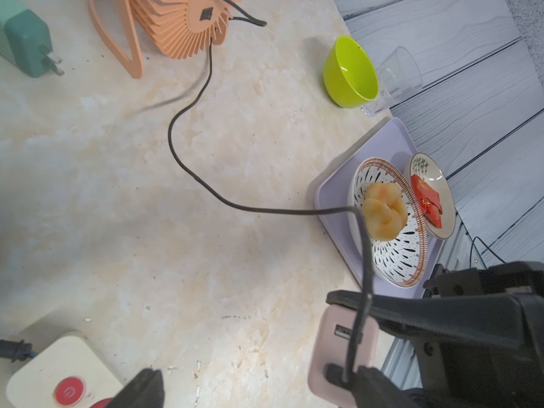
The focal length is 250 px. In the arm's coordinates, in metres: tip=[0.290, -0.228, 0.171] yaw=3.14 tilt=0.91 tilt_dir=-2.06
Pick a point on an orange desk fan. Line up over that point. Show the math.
Orange desk fan: pixel (182, 24)
Where the gripper would land: (160, 341)
Error right in the picture ≈ -0.023 m (as if seen from straight overhead; perspective puts the point's pixel right of the landing spot)
Error up in the picture ≈ 0.248 m
Picture right, in the arm's axes = (cos(yaw), sin(yaw)) = (cos(3.14), sin(3.14)) = (-1.000, 0.002)
Picture up, in the arm's axes = (-sin(yaw), cos(yaw)) = (-0.002, -1.000)
Move = error right · picture right + error up · picture up = -0.023 · (-1.000, 0.002) + 0.248 · (-0.002, -1.000) = (0.023, -0.248) m
New position = tip + move = (0.290, -0.228) + (0.023, -0.248) = (0.313, -0.476) m
Length of the move = √(0.023² + (-0.248)²) = 0.249 m
Lined up already (within 0.02 m)? 0.249 ≥ 0.02, so no
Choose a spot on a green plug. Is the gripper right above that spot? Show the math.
Green plug: pixel (10, 27)
Where the gripper would land: (160, 341)
Error right in the picture ≈ -0.132 m
Error up in the picture ≈ 0.203 m
Picture right, in the arm's axes = (cos(yaw), sin(yaw)) = (cos(3.14), sin(3.14)) = (-1.000, 0.002)
Picture up, in the arm's axes = (-sin(yaw), cos(yaw)) = (-0.002, -1.000)
Move = error right · picture right + error up · picture up = -0.132 · (-1.000, 0.002) + 0.203 · (-0.002, -1.000) = (0.132, -0.203) m
New position = tip + move = (0.290, -0.228) + (0.132, -0.203) = (0.422, -0.431) m
Length of the move = √(0.132² + (-0.203)²) = 0.242 m
Lined up (within 0.02 m)? 0.242 ≥ 0.02, so no
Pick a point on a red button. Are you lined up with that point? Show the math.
Red button: pixel (69, 391)
Where the gripper would land: (160, 341)
Error right in the picture ≈ -0.062 m
Error up in the picture ≈ -0.023 m
Picture right, in the arm's axes = (cos(yaw), sin(yaw)) = (cos(3.14), sin(3.14)) = (-1.000, 0.002)
Picture up, in the arm's axes = (-sin(yaw), cos(yaw)) = (-0.002, -1.000)
Move = error right · picture right + error up · picture up = -0.062 · (-1.000, 0.002) + (-0.023) · (-0.002, -1.000) = (0.062, 0.023) m
New position = tip + move = (0.290, -0.228) + (0.062, 0.023) = (0.352, -0.205) m
Length of the move = √(0.062² + 0.023²) = 0.066 m
Lined up (within 0.02 m)? 0.066 ≥ 0.02, so no
